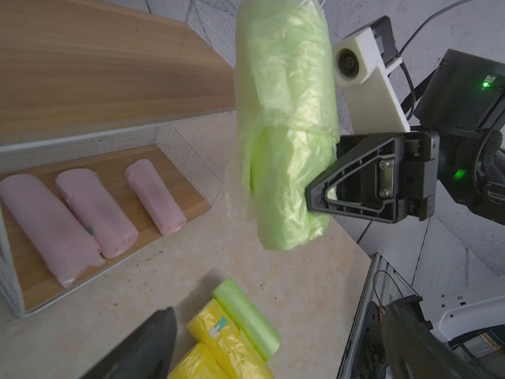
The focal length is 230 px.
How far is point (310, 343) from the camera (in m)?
0.431
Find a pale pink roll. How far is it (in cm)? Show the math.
Position in the image: (93, 206)
Opposite edges: (68, 170), (126, 250)
Size in pixels = sqrt((126 - 68)^2 + (250 - 170)^2) = 99 px
Physical size ≈ 13.4 cm
Distance = focal length * physical size / size in pixels = 230 * 13.4 / 99 = 31.1 cm
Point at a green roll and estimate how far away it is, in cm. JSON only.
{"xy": [263, 337], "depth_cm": 34.2}
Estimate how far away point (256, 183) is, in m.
0.139
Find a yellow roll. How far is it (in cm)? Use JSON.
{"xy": [214, 330], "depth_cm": 30.9}
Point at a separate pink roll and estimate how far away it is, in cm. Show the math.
Position in the image: (69, 249)
Opposite edges: (17, 174), (82, 270)
Size in pixels = sqrt((82 - 17)^2 + (270 - 174)^2) = 116 px
Physical size ≈ 14.5 cm
Distance = focal length * physical size / size in pixels = 230 * 14.5 / 116 = 28.8 cm
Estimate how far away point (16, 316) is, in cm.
25.1
